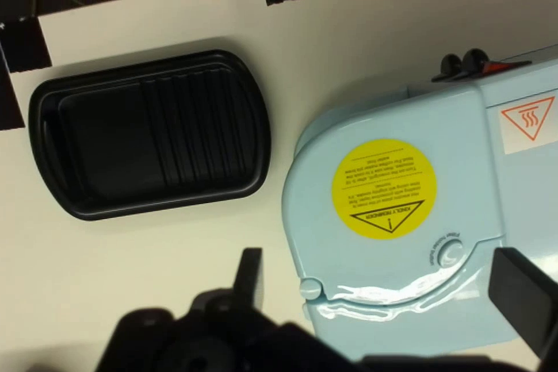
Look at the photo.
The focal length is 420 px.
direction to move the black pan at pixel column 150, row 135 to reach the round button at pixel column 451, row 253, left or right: right
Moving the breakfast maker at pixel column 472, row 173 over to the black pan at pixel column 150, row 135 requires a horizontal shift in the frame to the left.
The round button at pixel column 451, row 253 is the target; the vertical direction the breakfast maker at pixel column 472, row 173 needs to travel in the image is down.
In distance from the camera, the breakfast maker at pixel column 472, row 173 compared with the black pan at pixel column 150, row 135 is closer.
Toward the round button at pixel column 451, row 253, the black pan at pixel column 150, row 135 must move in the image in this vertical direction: down.
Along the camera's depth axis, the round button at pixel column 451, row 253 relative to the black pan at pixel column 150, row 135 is closer.
